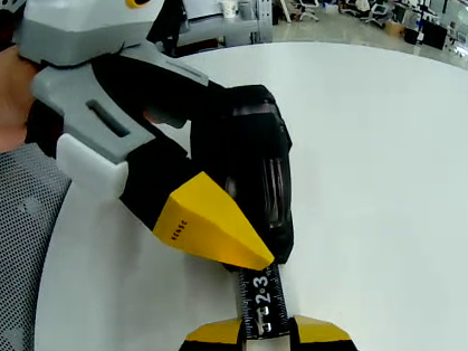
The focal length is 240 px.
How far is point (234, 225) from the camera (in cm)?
9.0
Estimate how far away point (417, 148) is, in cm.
19.7
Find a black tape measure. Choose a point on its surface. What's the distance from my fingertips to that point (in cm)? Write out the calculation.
Where the fingertips would meet: pixel (268, 315), depth ≈ 12.5 cm
Black tape measure: pixel (264, 307), depth ≈ 11.3 cm
Forward = object depth - fingertip depth = 11.3 - 12.5 = -1.2 cm
Right of the fingertips ≈ -0.3 cm
Down from the fingertips ≈ -1.1 cm
Straight-line distance = √(forward² + right² + down²) = √((-1.2)² + (-0.3)² + (-1.1)²) = 1.7 cm
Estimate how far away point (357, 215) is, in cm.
15.8
